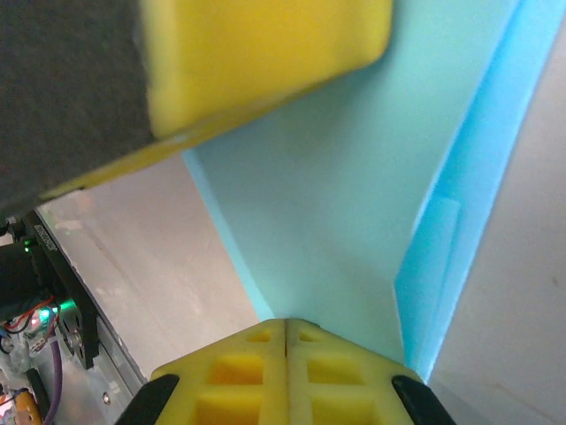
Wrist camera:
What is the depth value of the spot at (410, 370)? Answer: Around 6.6cm
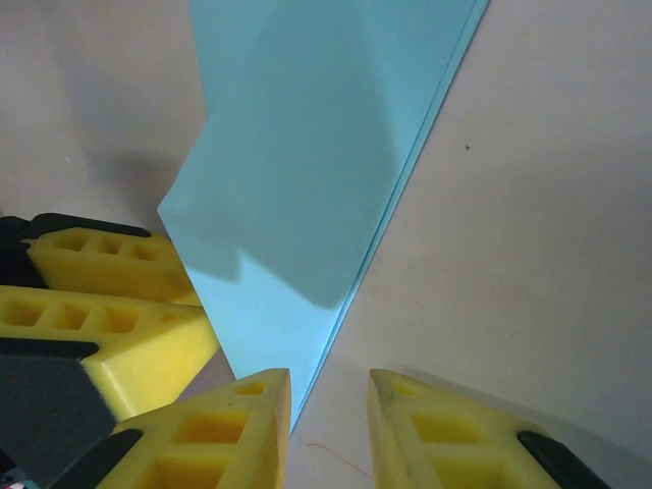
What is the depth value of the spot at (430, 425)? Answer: Around 7.2cm
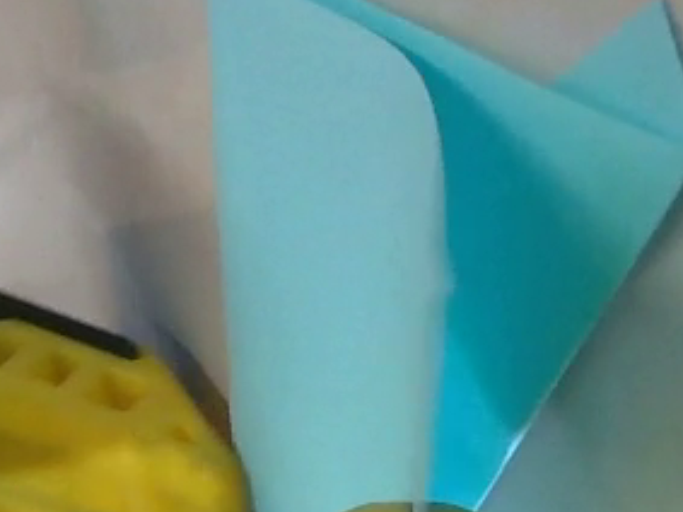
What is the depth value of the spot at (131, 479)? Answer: Around 16.7cm
